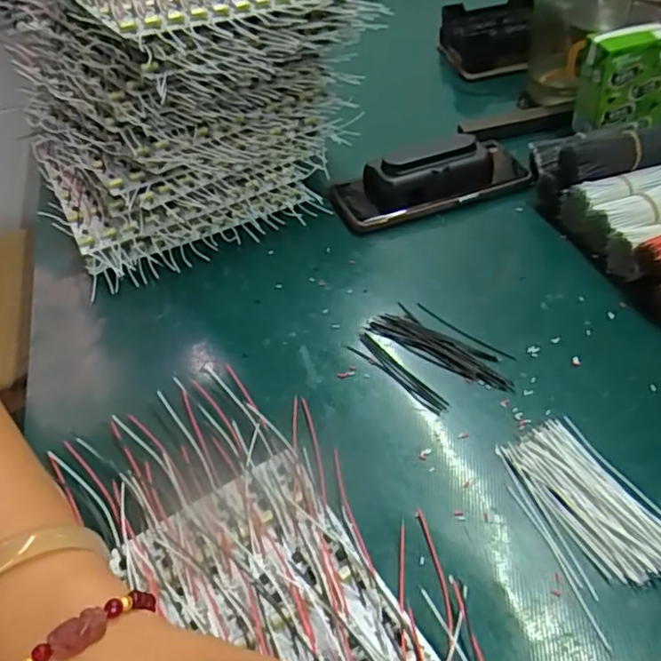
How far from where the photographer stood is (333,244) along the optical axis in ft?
1.545

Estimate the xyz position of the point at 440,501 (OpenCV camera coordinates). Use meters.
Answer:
(0.056, 0.088, 0.302)

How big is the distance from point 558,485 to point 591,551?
0.111ft

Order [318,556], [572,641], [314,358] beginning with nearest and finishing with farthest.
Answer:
[572,641] → [318,556] → [314,358]

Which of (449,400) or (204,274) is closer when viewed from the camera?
(449,400)

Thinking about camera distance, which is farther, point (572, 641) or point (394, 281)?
point (394, 281)

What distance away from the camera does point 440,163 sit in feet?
1.603

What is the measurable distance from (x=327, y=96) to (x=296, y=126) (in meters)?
0.043

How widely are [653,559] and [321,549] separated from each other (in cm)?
15.2

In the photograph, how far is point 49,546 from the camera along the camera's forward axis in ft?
0.717

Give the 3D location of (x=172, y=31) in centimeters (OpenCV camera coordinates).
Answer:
(-11.1, -21.0, 41.3)

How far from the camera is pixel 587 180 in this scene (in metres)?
0.430

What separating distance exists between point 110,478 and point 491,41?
612 millimetres

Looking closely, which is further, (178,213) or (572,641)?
(178,213)

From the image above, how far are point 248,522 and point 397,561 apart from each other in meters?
0.077

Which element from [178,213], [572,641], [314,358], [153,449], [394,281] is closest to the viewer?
[572,641]

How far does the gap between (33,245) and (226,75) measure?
59.6 centimetres

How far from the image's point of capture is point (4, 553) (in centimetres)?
21.3

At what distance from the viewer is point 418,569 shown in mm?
279

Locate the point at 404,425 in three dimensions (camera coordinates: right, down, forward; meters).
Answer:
(0.043, 0.055, 0.340)

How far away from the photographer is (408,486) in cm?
31.0

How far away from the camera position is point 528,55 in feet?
2.080

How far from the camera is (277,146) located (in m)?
0.507
